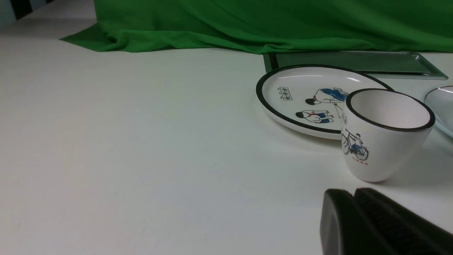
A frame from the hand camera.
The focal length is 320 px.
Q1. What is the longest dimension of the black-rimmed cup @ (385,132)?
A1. around 3.7 inches

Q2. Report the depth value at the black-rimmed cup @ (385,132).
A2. around 10.6 inches

